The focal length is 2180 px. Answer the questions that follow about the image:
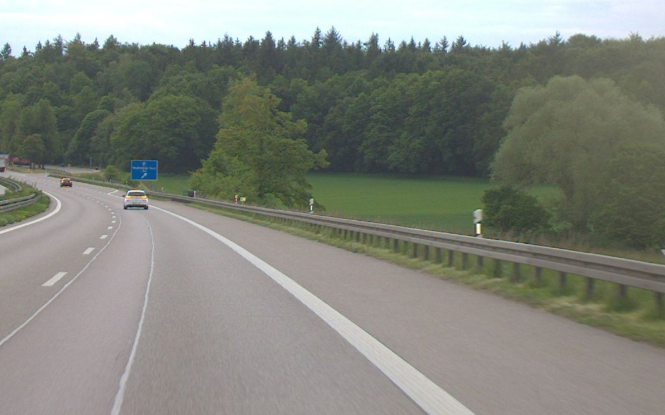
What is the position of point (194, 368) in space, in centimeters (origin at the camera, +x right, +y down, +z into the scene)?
(-115, 133, 1810)

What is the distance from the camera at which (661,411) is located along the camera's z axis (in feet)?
49.5

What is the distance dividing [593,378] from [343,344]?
3.79 metres

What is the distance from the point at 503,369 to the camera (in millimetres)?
18416

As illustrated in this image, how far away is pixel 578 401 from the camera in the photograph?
617 inches

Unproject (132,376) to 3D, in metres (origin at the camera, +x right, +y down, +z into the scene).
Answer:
(-1.59, 1.33, 17.27)

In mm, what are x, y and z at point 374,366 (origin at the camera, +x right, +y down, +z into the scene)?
(361, 1338, 18560)

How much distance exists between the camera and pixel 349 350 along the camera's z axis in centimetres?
2029

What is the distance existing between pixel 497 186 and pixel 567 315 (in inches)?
512

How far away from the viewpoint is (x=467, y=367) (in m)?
18.5

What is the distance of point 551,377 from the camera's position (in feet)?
58.0

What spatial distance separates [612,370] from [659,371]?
39cm

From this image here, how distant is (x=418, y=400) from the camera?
51.2ft

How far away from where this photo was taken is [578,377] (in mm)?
17804

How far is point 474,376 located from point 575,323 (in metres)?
7.28

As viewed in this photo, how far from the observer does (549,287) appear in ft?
104
